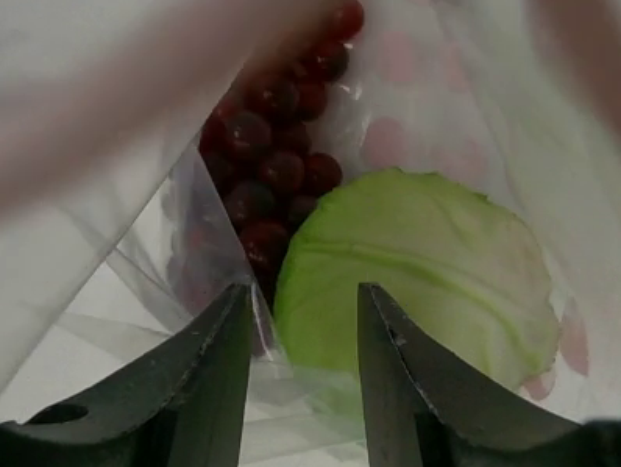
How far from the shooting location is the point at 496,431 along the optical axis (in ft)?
0.221

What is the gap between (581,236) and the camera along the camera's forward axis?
0.860ft

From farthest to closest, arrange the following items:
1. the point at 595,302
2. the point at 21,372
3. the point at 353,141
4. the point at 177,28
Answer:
the point at 21,372
the point at 177,28
the point at 353,141
the point at 595,302

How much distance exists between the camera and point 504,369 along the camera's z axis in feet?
0.620

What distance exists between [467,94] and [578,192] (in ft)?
0.214

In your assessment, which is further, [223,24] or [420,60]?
[223,24]

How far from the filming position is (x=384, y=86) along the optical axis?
0.930 feet

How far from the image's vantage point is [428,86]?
27.9 cm

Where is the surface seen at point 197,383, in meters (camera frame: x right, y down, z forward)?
(-0.016, 0.021, 0.086)

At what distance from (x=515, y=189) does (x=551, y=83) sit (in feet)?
0.162

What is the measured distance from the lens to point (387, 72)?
283mm

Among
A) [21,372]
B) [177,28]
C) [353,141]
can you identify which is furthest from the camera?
[21,372]

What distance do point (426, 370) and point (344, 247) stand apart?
0.109 m

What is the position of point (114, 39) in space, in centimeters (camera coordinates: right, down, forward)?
(-10.3, -10.1, 31.7)

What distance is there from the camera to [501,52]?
0.271m

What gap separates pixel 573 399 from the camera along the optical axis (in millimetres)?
264

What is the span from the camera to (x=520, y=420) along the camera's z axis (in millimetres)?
72

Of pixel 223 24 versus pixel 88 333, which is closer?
pixel 223 24

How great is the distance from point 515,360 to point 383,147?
12.6 centimetres

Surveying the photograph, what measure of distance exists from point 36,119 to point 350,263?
0.219m

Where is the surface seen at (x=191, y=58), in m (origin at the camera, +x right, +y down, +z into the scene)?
(-0.060, -0.088, 0.303)

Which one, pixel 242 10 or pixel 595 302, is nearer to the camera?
pixel 595 302
